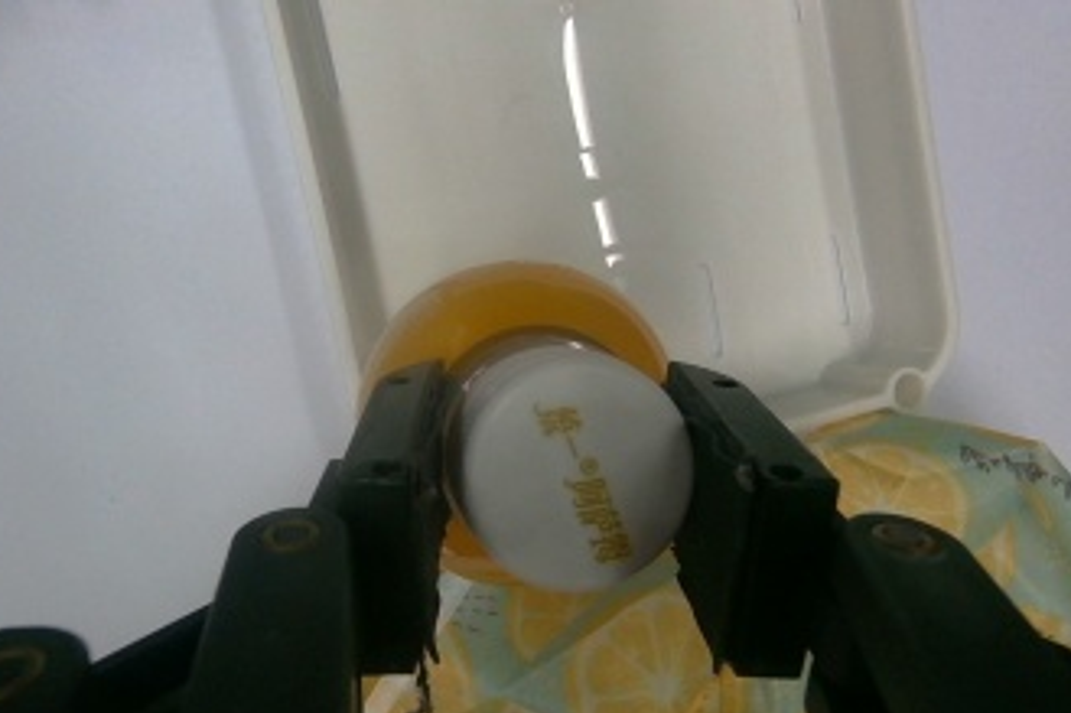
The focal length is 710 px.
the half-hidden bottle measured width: 0.030 m
